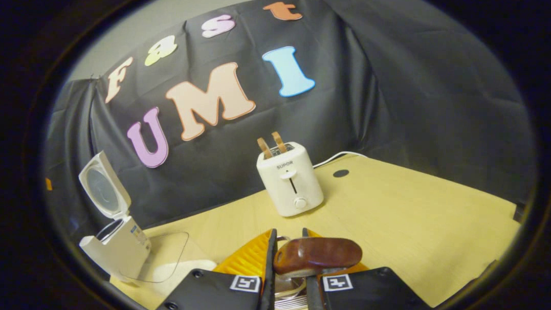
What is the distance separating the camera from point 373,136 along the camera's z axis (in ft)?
2.266

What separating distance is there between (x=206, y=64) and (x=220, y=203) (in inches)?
30.72

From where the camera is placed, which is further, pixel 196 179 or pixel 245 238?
pixel 196 179

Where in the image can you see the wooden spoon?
(317, 255)

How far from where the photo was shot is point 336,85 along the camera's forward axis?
0.654 metres

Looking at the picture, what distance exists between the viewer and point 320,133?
67.9cm

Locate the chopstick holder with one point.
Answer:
[290,295]

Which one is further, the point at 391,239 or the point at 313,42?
the point at 313,42

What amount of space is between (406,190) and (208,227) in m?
0.583

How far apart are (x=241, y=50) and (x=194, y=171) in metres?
0.706

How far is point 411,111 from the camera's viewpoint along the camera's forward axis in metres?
0.562

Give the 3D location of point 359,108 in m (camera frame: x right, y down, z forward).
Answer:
(0.385, -0.257, 0.668)

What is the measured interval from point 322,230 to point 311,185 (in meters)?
0.116

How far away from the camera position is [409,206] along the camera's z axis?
22.8 cm

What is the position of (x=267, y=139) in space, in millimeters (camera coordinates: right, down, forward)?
(-36, -74, 703)

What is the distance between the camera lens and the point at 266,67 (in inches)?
26.33

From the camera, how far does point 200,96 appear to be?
65.7 cm

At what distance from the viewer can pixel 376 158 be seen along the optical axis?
0.697m
